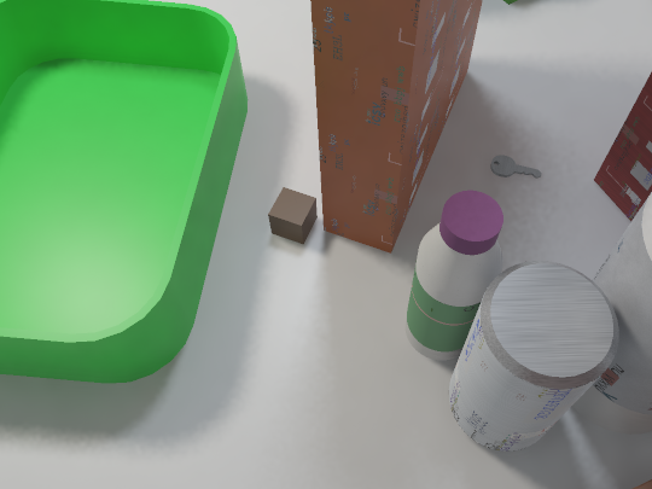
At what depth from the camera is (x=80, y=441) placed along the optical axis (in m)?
0.401

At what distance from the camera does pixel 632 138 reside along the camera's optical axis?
1.408 ft

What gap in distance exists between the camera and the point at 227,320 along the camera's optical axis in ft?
1.434

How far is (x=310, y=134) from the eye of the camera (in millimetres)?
517

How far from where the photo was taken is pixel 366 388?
410 millimetres

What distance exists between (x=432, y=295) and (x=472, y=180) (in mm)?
169

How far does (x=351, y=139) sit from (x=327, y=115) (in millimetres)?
20

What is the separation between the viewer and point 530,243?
460 mm

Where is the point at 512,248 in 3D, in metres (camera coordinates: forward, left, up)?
(0.459, -0.134, -0.003)

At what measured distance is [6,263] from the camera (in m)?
0.461

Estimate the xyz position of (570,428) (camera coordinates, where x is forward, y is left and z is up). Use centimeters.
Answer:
(39.2, -15.0, -11.3)

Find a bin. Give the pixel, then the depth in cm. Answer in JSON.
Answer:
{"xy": [69, 186], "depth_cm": 49.2}

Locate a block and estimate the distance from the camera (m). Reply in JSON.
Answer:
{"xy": [292, 215], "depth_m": 0.448}

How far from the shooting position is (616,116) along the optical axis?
52.0 centimetres

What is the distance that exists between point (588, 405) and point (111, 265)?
0.322m

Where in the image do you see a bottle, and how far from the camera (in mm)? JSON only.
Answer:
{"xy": [454, 274], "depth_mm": 330}

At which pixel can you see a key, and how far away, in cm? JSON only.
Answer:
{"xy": [511, 168], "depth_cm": 49.1}
